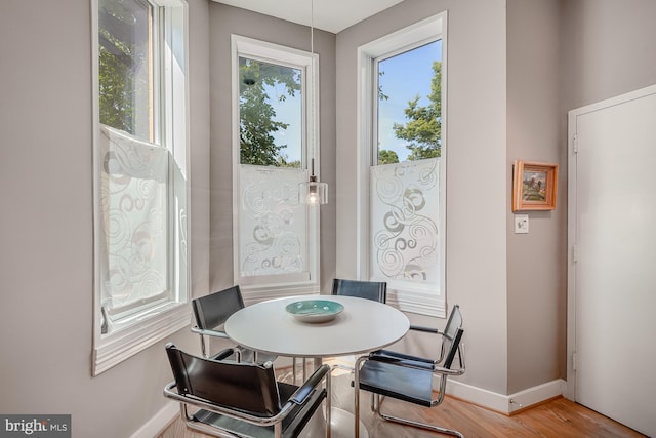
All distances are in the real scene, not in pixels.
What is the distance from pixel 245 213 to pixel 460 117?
1.86 metres

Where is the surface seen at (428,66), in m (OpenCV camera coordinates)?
(0.84, -1.28, 2.64)

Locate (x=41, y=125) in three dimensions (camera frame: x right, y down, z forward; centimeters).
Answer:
(-114, -37, 125)

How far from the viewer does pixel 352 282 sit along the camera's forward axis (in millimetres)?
2547

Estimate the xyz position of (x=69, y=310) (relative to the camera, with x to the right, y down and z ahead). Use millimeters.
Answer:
(-1120, 395, 1365)

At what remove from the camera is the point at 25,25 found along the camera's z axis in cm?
120

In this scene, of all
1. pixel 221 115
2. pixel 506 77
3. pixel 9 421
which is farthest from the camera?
pixel 221 115

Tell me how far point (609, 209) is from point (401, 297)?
153 cm

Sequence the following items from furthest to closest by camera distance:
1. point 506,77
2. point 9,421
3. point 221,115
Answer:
point 221,115, point 506,77, point 9,421

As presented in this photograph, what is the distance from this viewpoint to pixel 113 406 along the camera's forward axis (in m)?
1.61

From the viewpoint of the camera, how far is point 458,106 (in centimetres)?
231

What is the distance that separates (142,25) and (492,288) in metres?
2.94

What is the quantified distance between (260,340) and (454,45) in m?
2.37

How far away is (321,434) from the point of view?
1.87m

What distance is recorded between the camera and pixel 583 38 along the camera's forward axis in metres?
2.19

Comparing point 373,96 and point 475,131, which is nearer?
point 475,131

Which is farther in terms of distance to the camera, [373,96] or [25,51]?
[373,96]

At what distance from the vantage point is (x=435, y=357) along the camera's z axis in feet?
7.97

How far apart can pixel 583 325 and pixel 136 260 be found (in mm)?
3006

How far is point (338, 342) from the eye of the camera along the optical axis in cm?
148

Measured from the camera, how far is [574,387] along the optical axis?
7.37 ft

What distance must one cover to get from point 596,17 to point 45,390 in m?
3.67
